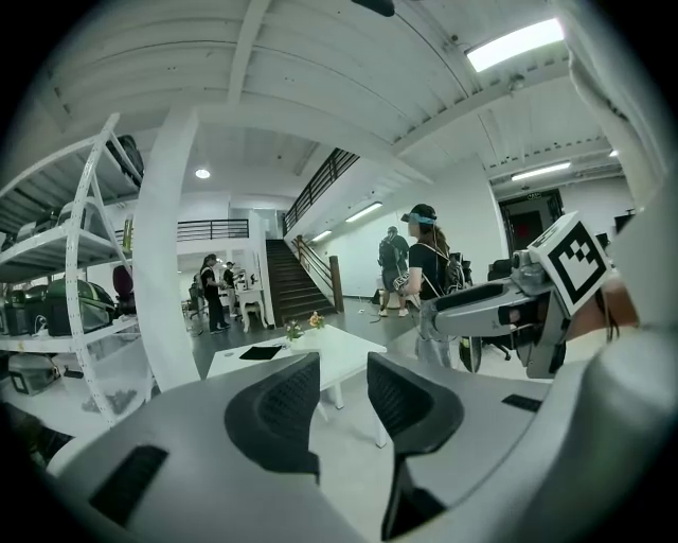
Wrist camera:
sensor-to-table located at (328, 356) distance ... 0.71 m.
